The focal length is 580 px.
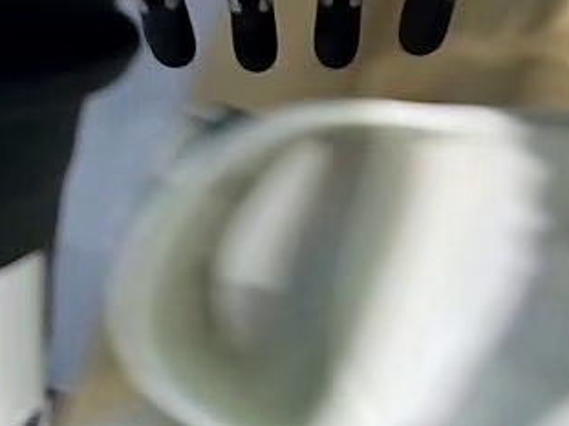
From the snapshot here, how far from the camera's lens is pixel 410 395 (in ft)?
0.418

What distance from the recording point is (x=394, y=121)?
4.96 inches

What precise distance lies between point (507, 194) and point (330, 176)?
0.039 meters

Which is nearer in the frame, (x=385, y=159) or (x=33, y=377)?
(x=33, y=377)

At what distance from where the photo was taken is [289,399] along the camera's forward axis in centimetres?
13.0

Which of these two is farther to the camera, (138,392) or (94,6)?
(138,392)

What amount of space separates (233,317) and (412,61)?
95 millimetres

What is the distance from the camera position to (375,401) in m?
0.127

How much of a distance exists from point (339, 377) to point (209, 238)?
43 mm

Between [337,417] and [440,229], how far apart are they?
46 mm

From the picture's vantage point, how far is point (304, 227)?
0.436 feet

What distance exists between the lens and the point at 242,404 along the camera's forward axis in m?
0.131

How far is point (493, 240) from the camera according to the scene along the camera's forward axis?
5.00 inches

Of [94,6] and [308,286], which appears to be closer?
[94,6]

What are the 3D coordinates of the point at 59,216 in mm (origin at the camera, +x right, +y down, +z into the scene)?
(-29, 0, 75)

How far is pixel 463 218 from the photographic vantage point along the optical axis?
127 millimetres

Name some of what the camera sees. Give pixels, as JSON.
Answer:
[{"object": "slipper", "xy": [515, 295]}]

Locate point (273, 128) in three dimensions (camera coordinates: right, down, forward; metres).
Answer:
(-0.002, -0.019, 0.131)
